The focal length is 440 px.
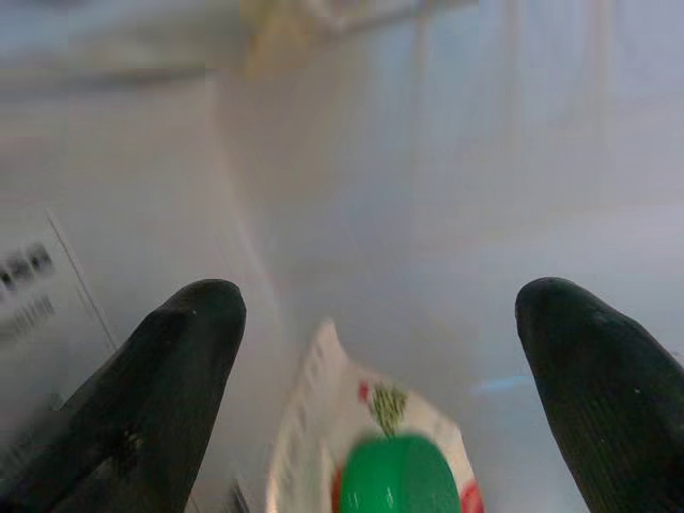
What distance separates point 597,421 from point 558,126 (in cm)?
14.6

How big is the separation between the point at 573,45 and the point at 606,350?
149mm

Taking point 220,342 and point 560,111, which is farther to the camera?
point 560,111

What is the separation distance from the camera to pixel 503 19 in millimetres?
172

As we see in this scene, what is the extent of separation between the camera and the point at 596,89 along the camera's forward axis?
173mm

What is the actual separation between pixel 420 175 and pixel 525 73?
0.058m

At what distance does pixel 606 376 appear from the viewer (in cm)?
6.7

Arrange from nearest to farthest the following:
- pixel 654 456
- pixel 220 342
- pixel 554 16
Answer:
pixel 654 456
pixel 220 342
pixel 554 16

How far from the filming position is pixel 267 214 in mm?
191

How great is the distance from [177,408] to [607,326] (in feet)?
0.236

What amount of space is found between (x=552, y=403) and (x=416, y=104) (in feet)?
0.440

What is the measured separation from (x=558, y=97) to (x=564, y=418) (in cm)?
14.4

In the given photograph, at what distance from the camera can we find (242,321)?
0.100 meters

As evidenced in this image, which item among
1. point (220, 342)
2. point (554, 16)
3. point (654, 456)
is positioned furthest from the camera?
point (554, 16)

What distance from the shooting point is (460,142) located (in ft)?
0.603

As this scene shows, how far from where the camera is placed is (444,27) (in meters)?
0.172

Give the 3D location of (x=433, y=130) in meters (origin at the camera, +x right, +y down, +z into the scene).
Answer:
(0.037, -0.053, 0.183)

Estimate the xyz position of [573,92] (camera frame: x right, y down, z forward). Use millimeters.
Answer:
(92, -67, 174)

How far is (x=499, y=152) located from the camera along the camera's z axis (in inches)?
7.24

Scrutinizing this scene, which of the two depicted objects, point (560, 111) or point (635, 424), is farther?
point (560, 111)

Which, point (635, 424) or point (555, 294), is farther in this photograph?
point (555, 294)

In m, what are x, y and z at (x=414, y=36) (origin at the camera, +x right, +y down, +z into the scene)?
(0.027, -0.088, 0.173)

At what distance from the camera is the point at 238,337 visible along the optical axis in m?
0.098
